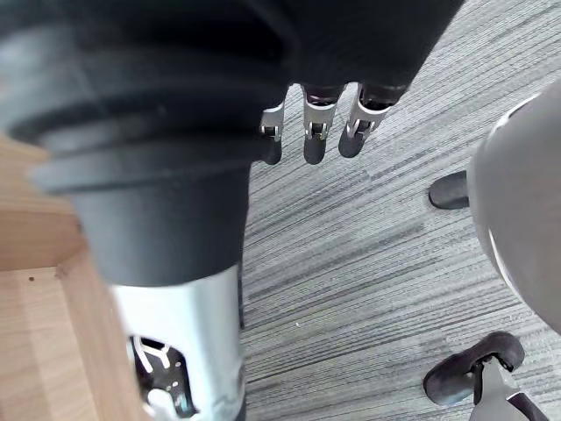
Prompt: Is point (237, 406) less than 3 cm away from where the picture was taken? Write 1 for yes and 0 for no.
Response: 0

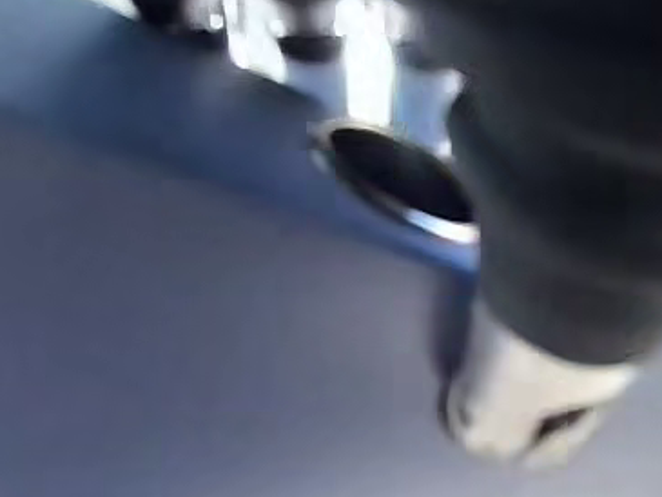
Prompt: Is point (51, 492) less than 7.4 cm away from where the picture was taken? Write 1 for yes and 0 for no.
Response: 0

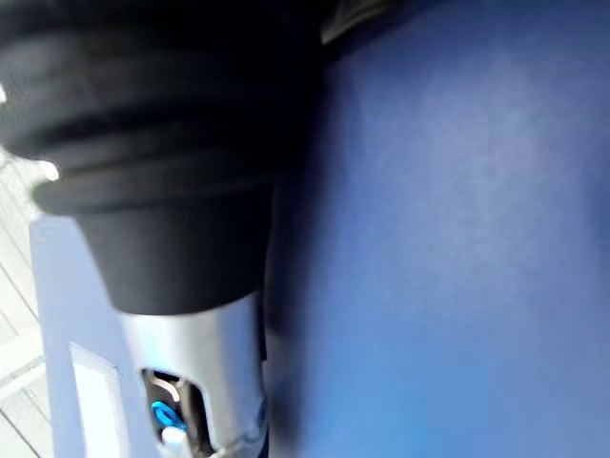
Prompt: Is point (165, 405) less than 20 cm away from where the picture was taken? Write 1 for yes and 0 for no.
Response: 1

